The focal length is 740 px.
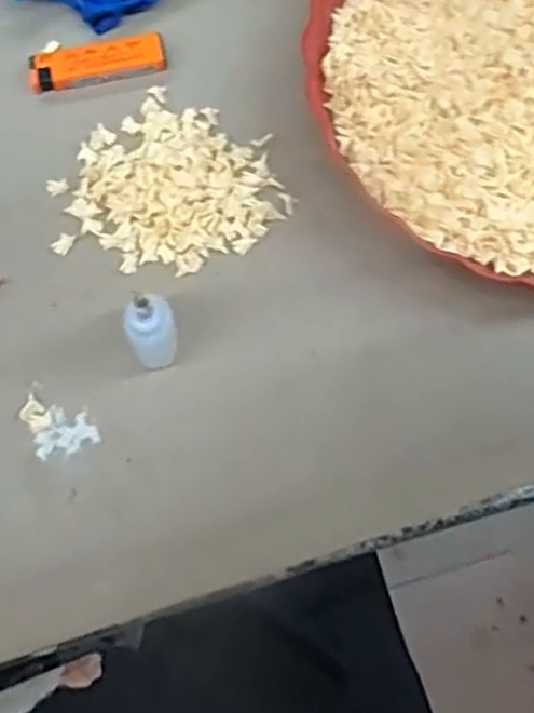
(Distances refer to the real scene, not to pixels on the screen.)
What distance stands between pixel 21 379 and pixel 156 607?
0.126m

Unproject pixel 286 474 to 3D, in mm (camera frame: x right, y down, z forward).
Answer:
(9, 56, 399)

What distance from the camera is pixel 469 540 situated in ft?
3.582

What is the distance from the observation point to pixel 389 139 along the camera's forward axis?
40.2 centimetres

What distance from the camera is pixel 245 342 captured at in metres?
0.399

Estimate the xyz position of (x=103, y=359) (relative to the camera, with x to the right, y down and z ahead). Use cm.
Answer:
(-8.6, 0.0, 38.9)

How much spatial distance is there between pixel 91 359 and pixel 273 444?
0.103 m

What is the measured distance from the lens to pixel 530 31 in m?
0.421

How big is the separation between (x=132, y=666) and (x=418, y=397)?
0.594 feet

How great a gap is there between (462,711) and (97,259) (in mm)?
922

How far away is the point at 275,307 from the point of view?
0.399 metres

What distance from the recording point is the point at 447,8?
410 millimetres

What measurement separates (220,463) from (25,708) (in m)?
0.132

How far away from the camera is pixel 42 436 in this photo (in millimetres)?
381

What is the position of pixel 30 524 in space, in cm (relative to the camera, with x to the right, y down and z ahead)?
(-11.5, 7.8, 37.8)

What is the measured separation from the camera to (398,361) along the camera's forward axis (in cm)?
39.9

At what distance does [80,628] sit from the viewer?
0.376 m

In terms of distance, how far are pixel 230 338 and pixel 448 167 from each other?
0.504ft
